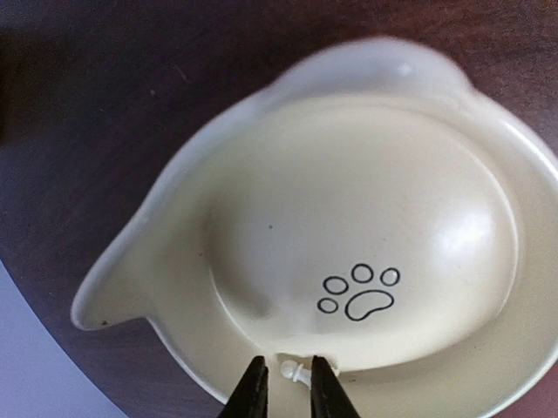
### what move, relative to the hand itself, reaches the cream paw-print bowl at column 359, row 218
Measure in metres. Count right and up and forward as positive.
0.020, 0.052, 0.012

